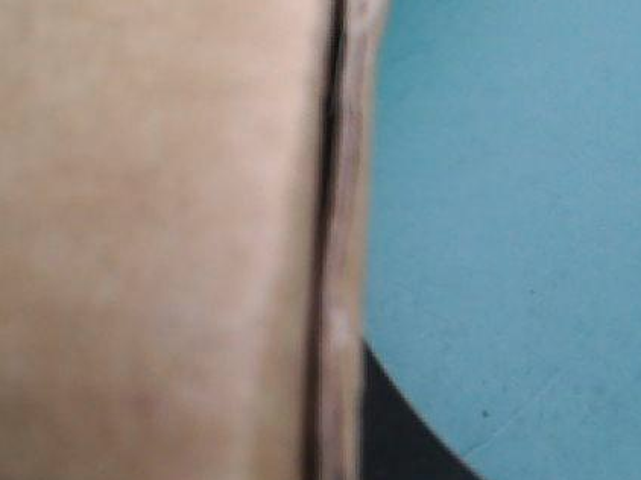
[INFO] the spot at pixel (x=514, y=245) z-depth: 9 in
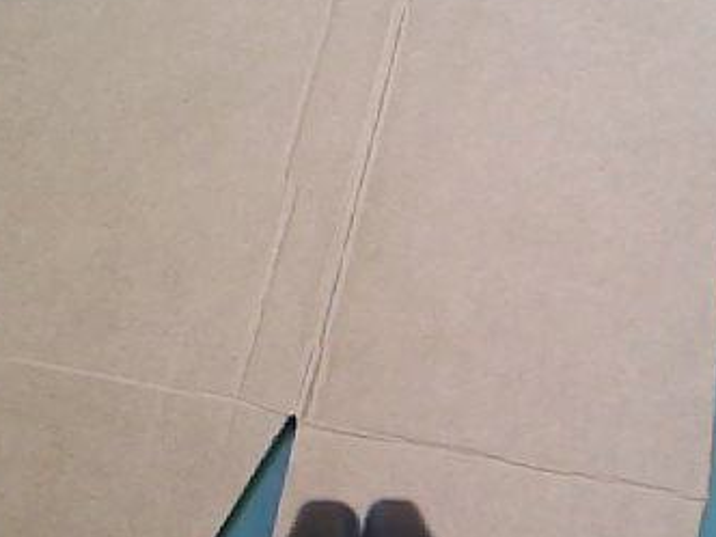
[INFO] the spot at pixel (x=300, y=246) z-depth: 11 in
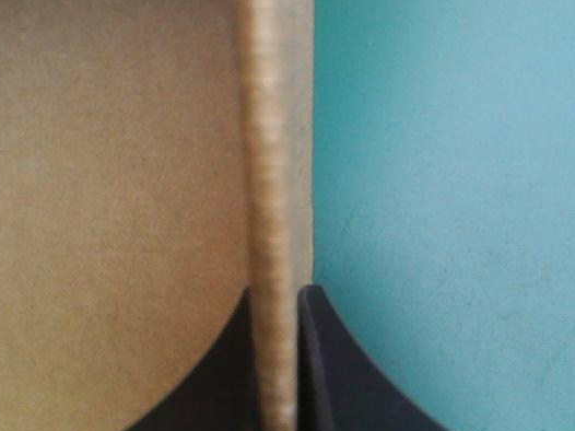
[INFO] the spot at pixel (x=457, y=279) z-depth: 15 in
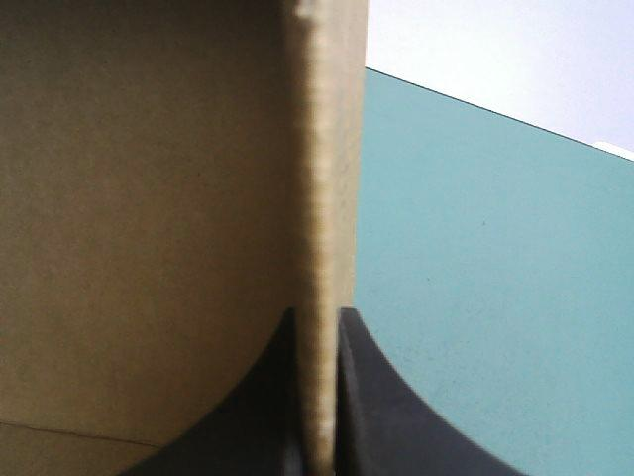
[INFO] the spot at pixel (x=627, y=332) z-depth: 18 in
